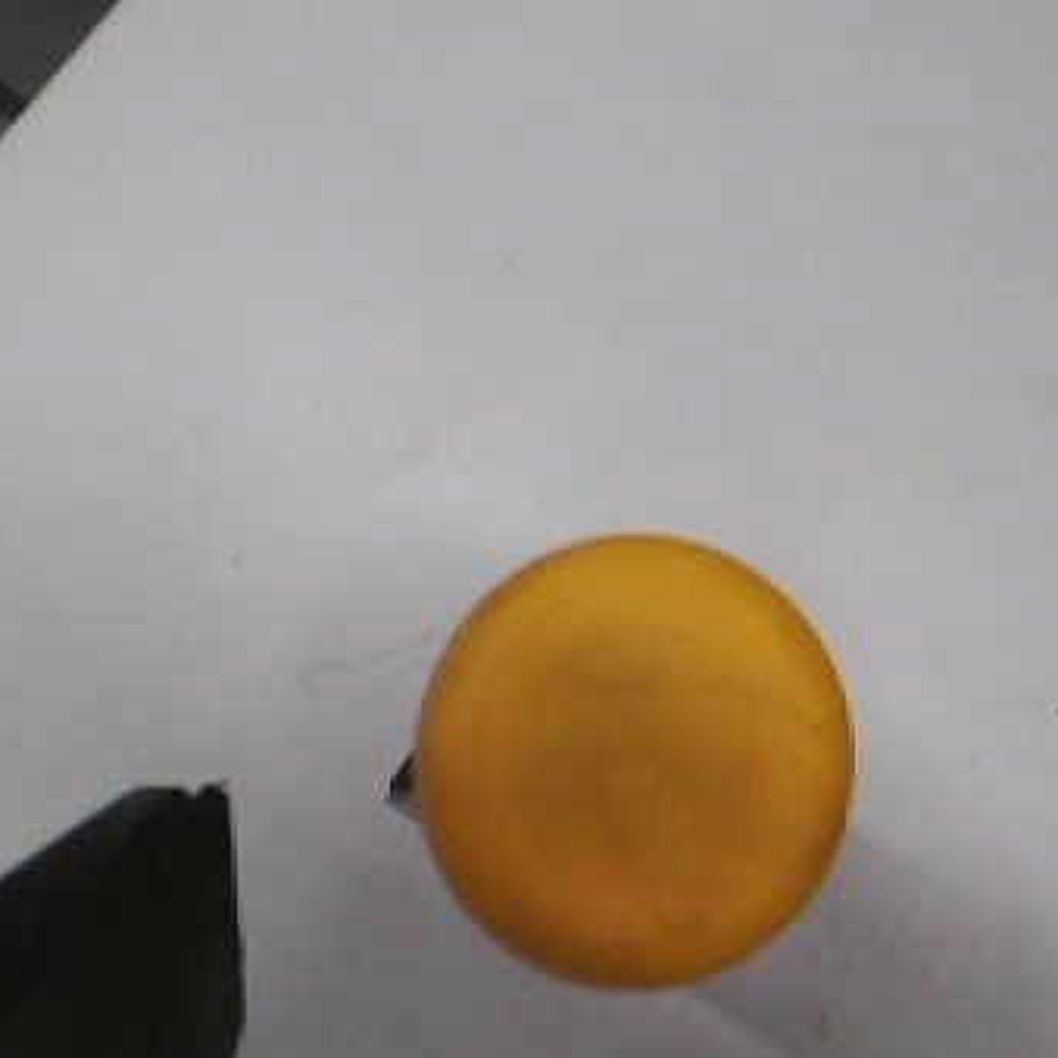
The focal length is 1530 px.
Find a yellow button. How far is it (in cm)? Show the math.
Location: (635, 741)
Endpoints: (635, 538), (635, 984)
Size in the image = 984 - 538 = 446 px
True size: about 3.8 cm
Distance from the camera = focal length * true size / size in the image = 1530 * 3.8 / 446 = 13.0 cm
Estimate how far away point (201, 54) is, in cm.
21.7
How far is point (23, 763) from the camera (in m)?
0.193
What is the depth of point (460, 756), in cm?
13.0
